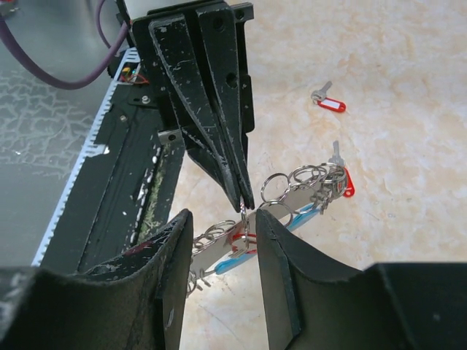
From the end effector fingertips to the attached red-tagged key near (333, 105) it is 394 mm.
